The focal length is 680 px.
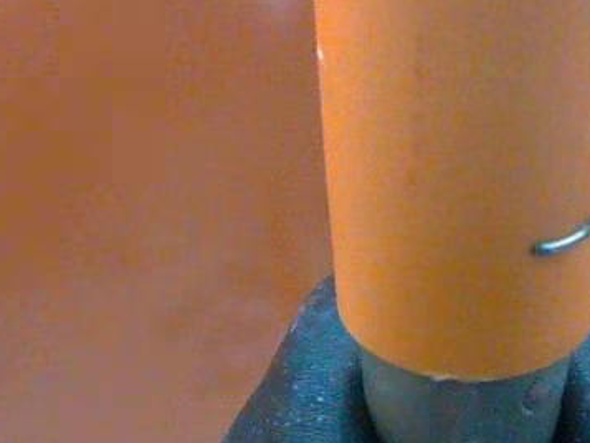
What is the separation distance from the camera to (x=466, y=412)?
0.06 m

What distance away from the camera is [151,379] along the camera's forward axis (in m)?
0.89

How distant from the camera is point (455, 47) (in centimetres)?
4.9

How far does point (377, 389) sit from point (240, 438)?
1.4cm

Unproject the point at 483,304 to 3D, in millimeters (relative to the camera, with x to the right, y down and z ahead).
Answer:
(15, 7, 53)

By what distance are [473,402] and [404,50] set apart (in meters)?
0.03

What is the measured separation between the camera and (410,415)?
6.0cm

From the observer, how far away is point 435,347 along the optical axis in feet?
0.18

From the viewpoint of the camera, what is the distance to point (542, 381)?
2.25 inches

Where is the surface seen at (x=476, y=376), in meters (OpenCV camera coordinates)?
(0.015, 0.013, 0.055)

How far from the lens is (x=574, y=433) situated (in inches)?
2.44

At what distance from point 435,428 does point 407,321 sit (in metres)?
0.01

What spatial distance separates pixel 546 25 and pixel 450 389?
3.1 centimetres

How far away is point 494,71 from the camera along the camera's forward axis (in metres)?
0.05

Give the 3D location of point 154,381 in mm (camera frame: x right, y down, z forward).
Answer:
(-179, 207, 886)

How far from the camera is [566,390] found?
6.5 cm

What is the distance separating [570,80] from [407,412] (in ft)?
0.10
